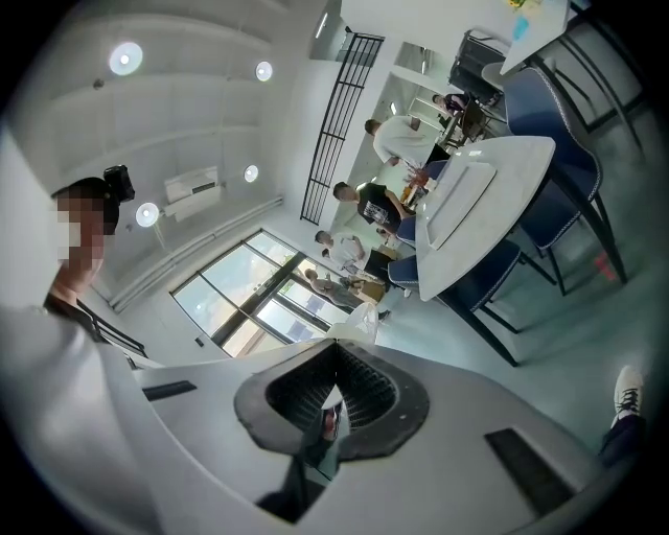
Is it the surface at (441, 279) or the surface at (287, 200) that's farther from the camera?

The surface at (287, 200).

Let me know the depth of the surface at (386, 308). Roughly is fine. Spell it out.

Three hundred forty-four centimetres.

Distance from camera to the surface at (269, 249) minus distance to the surface at (216, 306): what is it? Roughly is fine. Spell it out.

One hundred fifty centimetres.

Determine whether the surface at (283, 253) is located at a distance greater than 240 centimetres from the camera.

Yes.

I need the actual distance from the surface at (216, 306) to the surface at (287, 200), not the on-screen one. Roughly is fine. Spell it out.

Four hundred seven centimetres.

